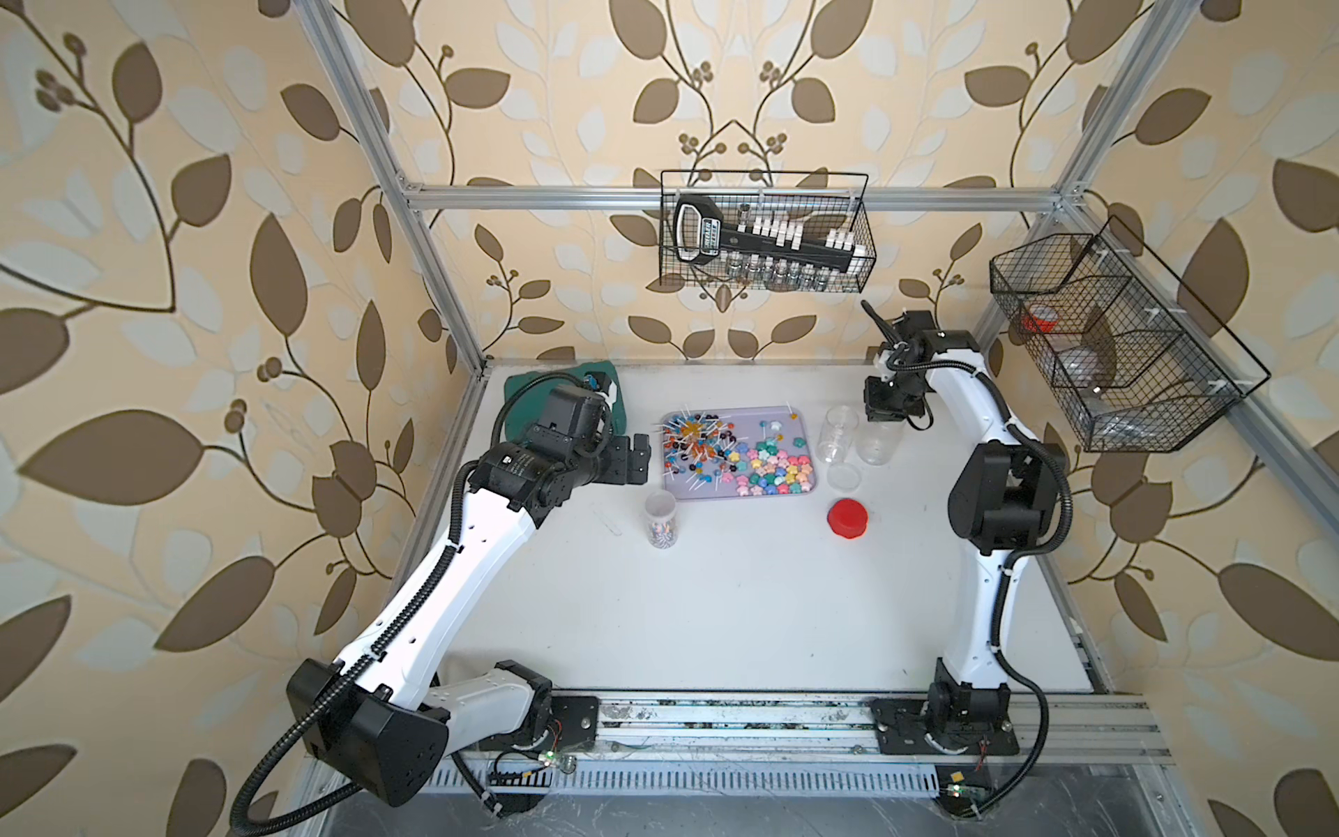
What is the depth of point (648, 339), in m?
1.215
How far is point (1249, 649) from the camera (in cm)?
62.1
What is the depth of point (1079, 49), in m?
0.770
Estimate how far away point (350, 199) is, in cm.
82.5
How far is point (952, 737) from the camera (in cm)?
68.7
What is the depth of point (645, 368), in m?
1.222
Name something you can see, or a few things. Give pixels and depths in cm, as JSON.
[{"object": "small clear sprinkles jar", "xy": [660, 507], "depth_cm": 88.1}, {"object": "red jar lid", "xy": [846, 517], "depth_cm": 96.0}, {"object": "red item in basket", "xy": [1041, 319], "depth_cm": 82.2}, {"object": "black socket set rack", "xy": [761, 252], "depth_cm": 87.6}, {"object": "aluminium base rail", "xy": [545, 745], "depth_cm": 73.0}]
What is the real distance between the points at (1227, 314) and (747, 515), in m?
0.736
